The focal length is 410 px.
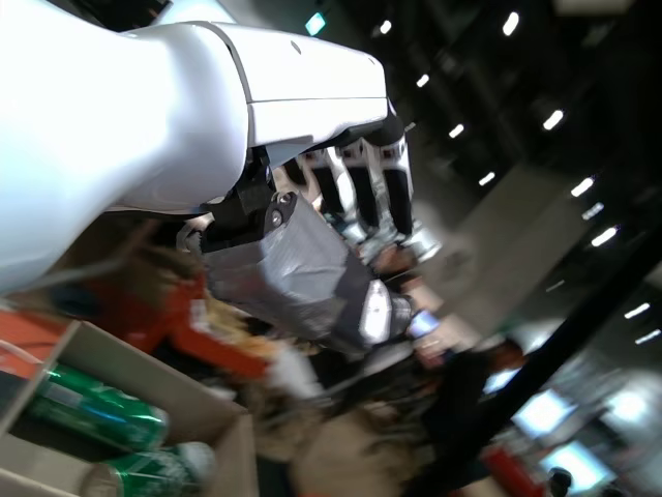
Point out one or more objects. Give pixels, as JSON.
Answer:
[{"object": "box", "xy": [155, 373]}]

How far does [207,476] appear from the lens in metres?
0.447
